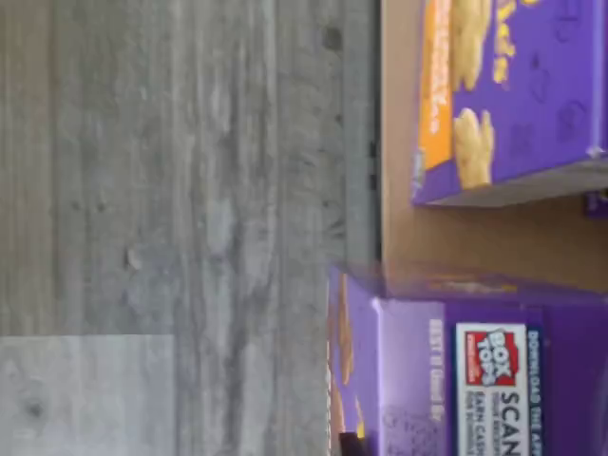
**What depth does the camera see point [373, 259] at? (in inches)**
approx. 16.0 inches

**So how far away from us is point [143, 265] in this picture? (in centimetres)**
approx. 40.2 centimetres

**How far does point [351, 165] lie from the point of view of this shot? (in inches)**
approx. 16.2 inches

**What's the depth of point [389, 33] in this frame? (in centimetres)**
approx. 34.6 centimetres

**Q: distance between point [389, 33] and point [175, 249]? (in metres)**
approx. 0.202 metres

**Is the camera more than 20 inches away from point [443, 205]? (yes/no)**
no

